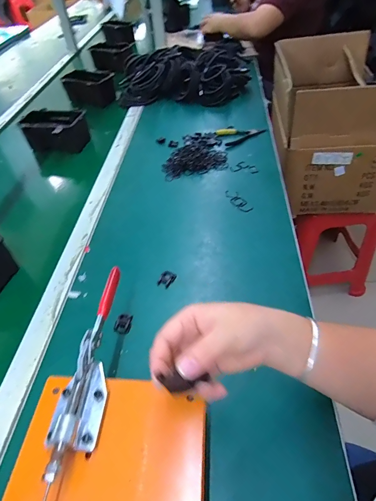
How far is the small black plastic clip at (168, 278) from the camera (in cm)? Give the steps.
Opposite edges: (173, 273), (165, 288)
Real size across the view: about 3.0 cm
Size in pixels = sqrt((173 - 165)^2 + (288 - 273)^2) = 17 px
Focal length: about 310 px
Depth = focal length * real size / size in pixels = 310 * 3.0 / 17 = 54.7 cm
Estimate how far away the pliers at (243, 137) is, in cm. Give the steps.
Opposite edges: (214, 132), (265, 132)
Real size across the view: about 13.7 cm
Size in pixels = 265 - 214 = 51 px
Depth = focal length * real size / size in pixels = 310 * 13.7 / 51 = 83.3 cm
